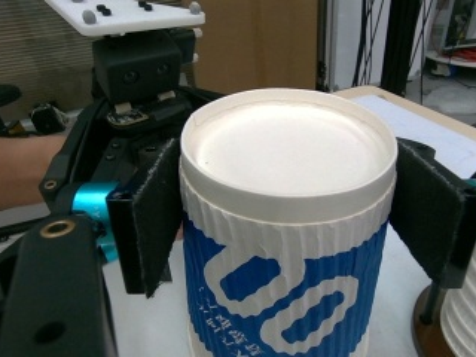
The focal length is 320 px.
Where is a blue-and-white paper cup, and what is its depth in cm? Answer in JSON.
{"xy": [289, 156], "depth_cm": 8.5}
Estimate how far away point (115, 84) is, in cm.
16.7
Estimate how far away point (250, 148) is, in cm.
8.8
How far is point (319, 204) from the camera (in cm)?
6.8
